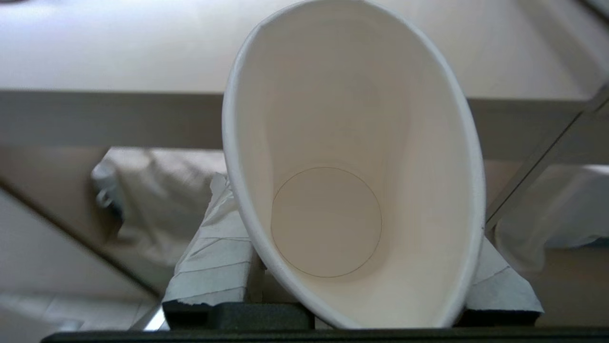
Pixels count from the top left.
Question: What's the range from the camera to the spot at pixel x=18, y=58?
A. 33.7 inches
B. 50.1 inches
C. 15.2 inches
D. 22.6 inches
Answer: C

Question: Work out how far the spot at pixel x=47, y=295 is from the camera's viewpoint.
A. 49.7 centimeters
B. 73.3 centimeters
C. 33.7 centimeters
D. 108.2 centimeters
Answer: D

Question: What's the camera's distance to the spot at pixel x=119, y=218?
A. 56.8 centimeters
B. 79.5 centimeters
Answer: B

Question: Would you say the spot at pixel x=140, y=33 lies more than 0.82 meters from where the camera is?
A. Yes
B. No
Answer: B

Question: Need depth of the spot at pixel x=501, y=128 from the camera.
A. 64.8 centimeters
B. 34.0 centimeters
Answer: B

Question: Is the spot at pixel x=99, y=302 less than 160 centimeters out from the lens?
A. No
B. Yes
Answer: B

